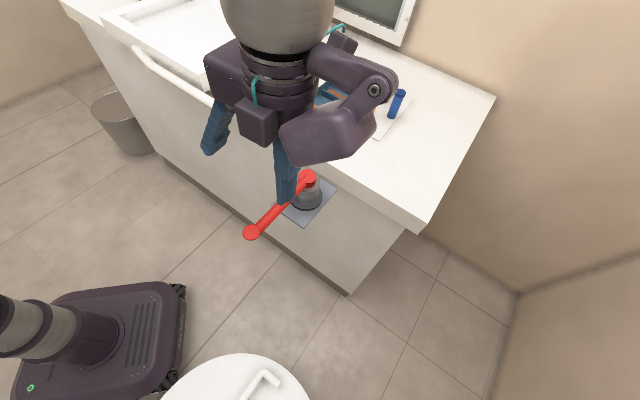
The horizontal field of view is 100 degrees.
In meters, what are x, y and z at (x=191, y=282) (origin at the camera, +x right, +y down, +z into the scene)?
(-0.643, 0.413, 1.343)

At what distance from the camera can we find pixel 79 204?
1508 mm

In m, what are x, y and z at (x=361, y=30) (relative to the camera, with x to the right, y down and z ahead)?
(0.158, -0.643, 1.019)

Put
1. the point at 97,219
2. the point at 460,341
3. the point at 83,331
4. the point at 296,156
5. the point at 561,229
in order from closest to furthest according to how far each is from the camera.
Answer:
the point at 296,156 → the point at 83,331 → the point at 561,229 → the point at 460,341 → the point at 97,219

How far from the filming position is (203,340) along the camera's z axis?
1.214 meters

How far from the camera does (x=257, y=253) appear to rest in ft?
4.781

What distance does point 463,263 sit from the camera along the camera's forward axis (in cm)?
154.6

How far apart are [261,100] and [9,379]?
5.495 feet

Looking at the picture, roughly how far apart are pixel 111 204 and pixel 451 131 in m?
1.752

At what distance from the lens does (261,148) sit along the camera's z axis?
0.839m

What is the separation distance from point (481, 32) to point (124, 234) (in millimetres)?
1801

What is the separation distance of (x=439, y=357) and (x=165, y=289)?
4.230 ft

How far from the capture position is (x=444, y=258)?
1.551 metres

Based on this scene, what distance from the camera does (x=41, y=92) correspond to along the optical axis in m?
1.944

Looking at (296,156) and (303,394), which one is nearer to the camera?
(296,156)

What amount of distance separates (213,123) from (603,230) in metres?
1.362

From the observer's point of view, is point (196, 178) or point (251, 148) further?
point (196, 178)

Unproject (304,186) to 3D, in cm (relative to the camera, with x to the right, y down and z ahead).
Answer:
(-3.1, -2.7, 52.9)

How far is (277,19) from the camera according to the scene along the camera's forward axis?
0.542 ft

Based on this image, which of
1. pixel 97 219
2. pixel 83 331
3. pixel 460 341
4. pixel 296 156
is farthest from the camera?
pixel 97 219

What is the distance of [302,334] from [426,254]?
2.692 feet

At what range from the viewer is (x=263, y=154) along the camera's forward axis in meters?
0.857

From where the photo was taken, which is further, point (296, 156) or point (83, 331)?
point (83, 331)
